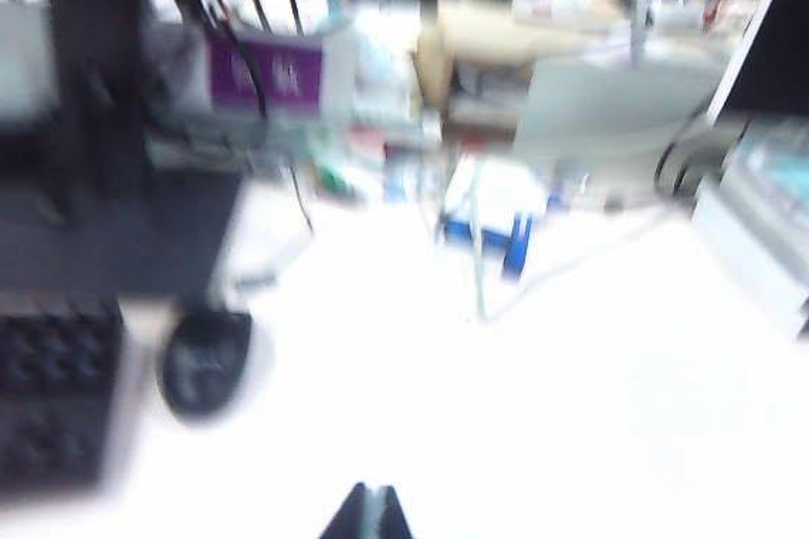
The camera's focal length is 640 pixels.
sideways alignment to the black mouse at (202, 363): left: 15.5cm
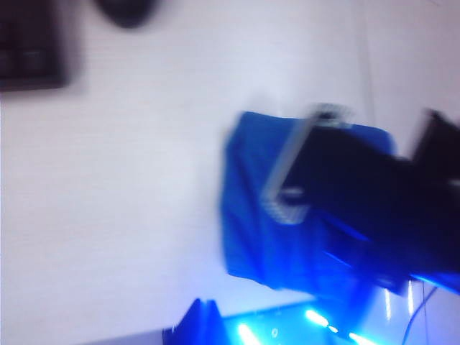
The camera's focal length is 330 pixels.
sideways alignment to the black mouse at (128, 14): left: 8.0cm
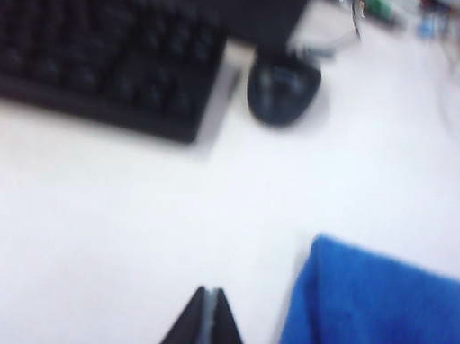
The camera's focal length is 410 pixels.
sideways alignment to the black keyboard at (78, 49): left: 11.4cm
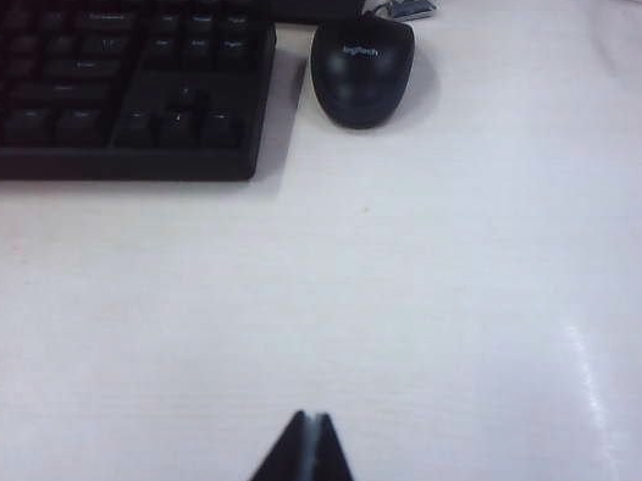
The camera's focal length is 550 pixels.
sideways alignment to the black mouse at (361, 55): right: 0.5cm
